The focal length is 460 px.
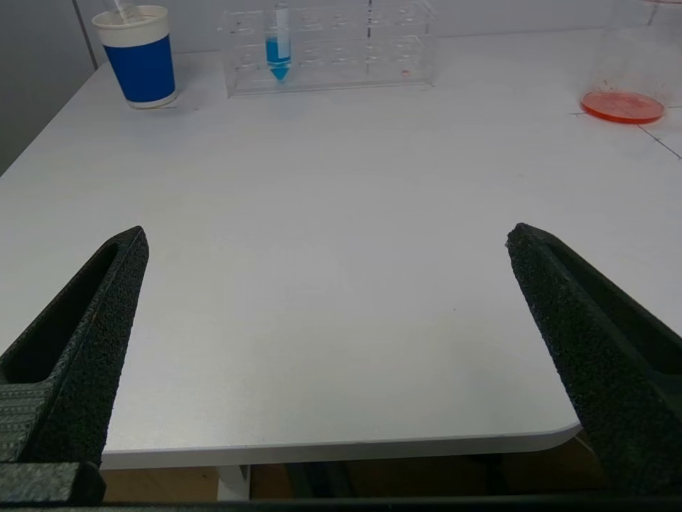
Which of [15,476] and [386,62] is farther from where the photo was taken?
[386,62]

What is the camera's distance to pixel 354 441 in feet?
0.717

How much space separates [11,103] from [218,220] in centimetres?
65.7

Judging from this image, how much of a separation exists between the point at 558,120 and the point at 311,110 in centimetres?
24.2

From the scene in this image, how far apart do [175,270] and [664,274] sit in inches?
12.36

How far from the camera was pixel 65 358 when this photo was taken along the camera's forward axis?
0.246ft

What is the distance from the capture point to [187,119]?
47.8cm

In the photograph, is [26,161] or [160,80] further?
[160,80]

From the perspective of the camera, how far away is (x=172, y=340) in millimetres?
261

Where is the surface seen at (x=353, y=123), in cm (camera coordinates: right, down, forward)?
(1.1, -13.3, 46.4)

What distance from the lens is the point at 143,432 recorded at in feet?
0.719

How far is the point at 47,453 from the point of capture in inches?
2.58

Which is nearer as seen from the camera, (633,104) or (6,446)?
(6,446)

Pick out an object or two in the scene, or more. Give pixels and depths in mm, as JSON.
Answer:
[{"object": "blue tube", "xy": [279, 43], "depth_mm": 510}]

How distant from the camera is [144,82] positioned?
48.1cm

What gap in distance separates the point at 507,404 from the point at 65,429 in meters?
0.212

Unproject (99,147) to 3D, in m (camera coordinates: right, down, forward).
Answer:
(-0.241, -0.108, 0.435)

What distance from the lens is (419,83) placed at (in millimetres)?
538
